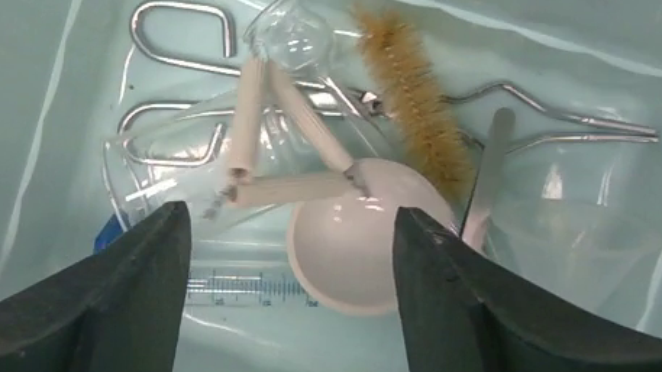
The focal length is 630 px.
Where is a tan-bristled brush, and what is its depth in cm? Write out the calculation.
Position in the image: (390, 44)
Opposite edges: (375, 13), (460, 198)
Apparent span = sqrt((460 - 375)^2 + (198 - 13)^2) = 204 px
Physical span ≈ 9.0 cm
Depth = focal length * physical span / apparent span = 630 * 9.0 / 204 = 27.8 cm
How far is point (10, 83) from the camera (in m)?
0.24
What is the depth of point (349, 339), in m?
0.29
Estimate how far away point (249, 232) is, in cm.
29.7
